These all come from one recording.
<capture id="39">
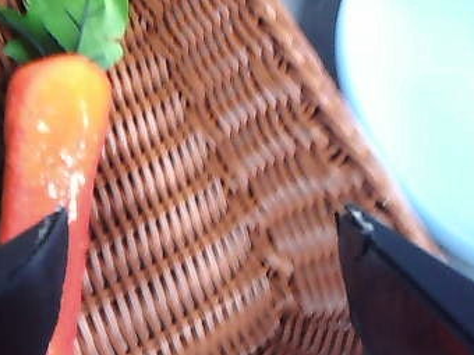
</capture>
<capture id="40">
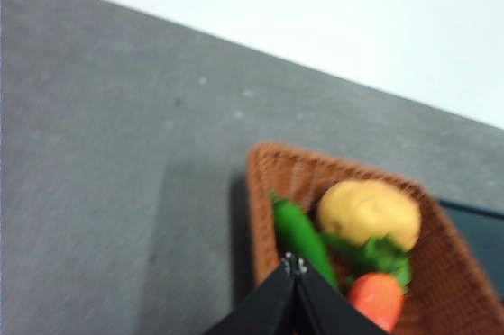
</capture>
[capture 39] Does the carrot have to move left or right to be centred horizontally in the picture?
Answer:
right
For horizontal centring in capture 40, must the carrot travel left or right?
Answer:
left
